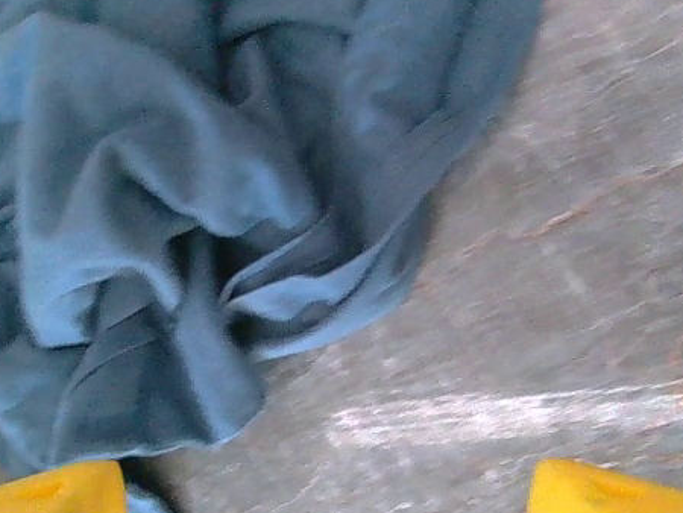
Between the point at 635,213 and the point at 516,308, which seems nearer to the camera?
the point at 635,213

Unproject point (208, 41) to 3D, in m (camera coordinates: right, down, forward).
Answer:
(-0.051, -0.082, 0.225)

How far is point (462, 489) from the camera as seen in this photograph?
0.242m

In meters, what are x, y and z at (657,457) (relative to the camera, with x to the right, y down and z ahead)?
(0.110, 0.070, 0.207)

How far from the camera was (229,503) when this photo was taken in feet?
0.982

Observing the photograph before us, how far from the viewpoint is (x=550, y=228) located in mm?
203

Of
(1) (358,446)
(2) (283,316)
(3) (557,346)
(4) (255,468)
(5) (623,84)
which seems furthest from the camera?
(4) (255,468)

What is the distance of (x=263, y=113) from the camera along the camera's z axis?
21.7cm

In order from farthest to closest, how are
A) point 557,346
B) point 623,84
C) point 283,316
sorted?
point 283,316 → point 557,346 → point 623,84

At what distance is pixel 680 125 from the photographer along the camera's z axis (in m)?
0.180

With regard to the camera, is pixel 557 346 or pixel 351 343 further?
pixel 351 343

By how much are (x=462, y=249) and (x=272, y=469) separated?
14.4 centimetres

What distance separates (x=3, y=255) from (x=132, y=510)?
15.2cm

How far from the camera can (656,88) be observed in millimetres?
181

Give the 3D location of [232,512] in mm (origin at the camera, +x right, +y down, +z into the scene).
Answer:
(-56, 131, 300)

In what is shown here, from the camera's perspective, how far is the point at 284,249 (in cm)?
21.8

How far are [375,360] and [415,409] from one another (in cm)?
2.5

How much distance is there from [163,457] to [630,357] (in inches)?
9.19

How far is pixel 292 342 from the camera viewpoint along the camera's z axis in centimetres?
23.0

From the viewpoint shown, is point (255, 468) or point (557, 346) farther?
point (255, 468)

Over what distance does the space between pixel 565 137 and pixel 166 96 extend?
0.432ft

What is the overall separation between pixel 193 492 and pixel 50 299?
5.38 inches

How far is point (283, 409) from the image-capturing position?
0.883 feet
